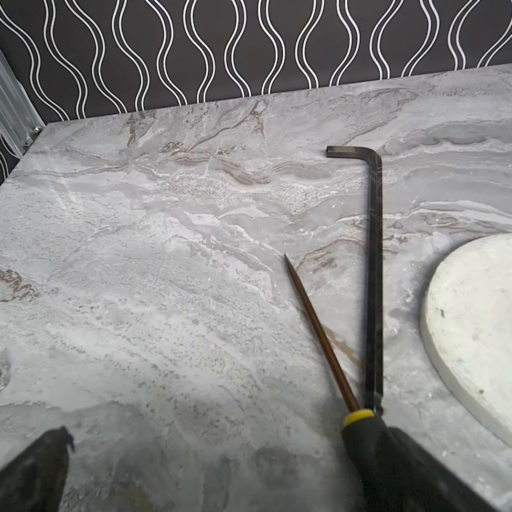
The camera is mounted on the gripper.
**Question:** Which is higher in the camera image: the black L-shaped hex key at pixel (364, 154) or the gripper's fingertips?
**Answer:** the black L-shaped hex key at pixel (364, 154)

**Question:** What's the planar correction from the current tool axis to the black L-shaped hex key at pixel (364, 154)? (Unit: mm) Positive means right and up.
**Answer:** +115, +49

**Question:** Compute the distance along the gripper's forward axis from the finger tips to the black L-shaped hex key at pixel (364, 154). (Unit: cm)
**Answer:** 20.6

